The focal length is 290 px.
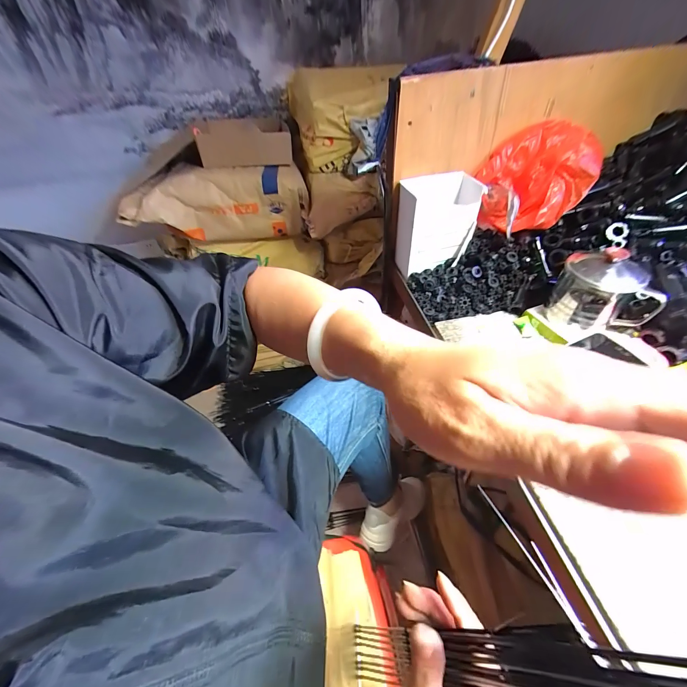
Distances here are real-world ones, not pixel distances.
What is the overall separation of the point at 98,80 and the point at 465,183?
1364mm

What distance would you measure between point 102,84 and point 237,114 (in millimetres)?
449

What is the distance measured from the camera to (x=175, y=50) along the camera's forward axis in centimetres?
101.5

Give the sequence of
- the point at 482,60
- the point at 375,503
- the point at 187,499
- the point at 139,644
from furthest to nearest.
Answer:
the point at 375,503, the point at 482,60, the point at 187,499, the point at 139,644

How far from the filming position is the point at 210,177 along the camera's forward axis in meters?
0.865

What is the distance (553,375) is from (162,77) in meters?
1.552

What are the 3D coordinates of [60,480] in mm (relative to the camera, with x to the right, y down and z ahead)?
(-138, 67, 144)

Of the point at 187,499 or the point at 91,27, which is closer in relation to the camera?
the point at 187,499

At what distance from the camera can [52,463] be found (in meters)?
0.143

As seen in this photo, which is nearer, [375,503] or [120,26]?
[375,503]

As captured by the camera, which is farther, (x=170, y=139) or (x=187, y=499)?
(x=170, y=139)

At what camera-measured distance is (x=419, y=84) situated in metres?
0.411

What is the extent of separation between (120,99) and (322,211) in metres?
0.931

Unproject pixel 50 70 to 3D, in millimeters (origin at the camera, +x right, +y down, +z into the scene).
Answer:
(-1014, -945, 1017)

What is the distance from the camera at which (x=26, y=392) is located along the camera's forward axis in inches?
6.00

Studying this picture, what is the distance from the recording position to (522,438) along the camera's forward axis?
0.283 ft

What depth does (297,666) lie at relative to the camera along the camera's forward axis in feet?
0.845

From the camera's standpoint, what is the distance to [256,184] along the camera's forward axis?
2.915 ft

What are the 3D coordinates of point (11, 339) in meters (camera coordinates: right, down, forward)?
(-0.166, -0.002, 0.148)

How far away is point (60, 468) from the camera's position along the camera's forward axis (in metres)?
0.144

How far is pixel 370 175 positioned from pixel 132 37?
0.923 m

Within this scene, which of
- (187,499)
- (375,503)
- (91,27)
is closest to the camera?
(187,499)

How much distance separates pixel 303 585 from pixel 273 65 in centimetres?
146.1
